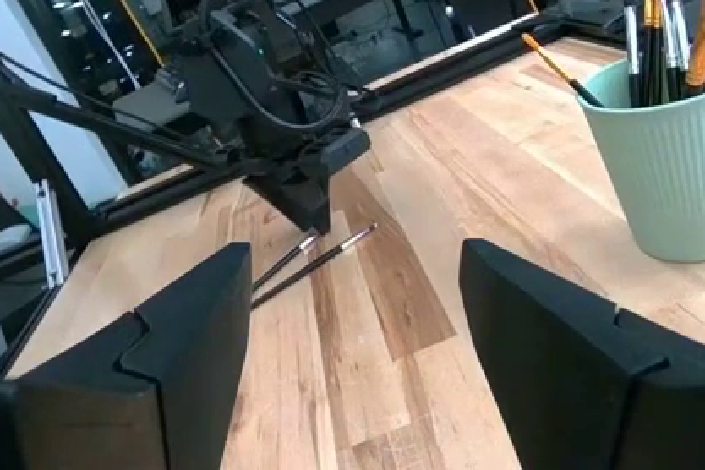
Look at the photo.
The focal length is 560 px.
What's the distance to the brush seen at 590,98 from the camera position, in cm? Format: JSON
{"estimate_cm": 32.2}
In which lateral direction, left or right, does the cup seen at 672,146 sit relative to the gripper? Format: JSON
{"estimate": "right"}
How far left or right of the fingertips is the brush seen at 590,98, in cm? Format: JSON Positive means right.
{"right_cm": 15.0}
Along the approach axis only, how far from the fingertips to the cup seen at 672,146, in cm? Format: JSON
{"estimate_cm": 16.8}
